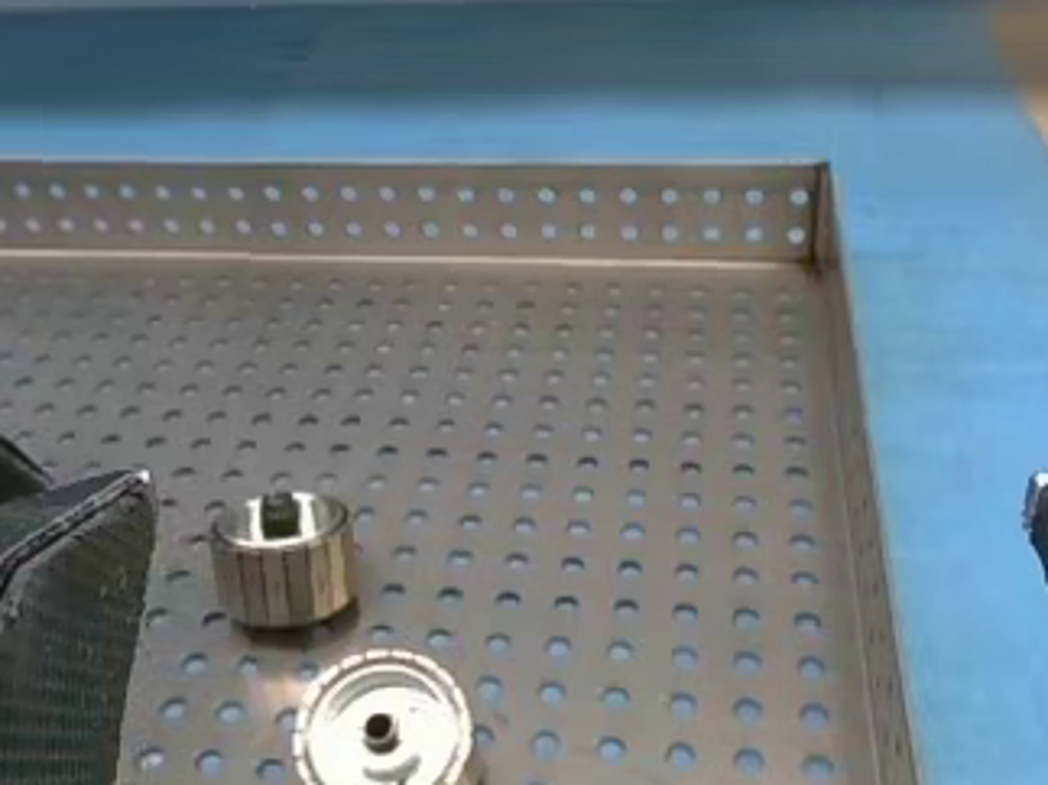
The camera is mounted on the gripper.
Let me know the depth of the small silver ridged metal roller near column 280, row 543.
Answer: 30.0 centimeters.
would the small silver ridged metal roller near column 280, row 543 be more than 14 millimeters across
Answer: yes
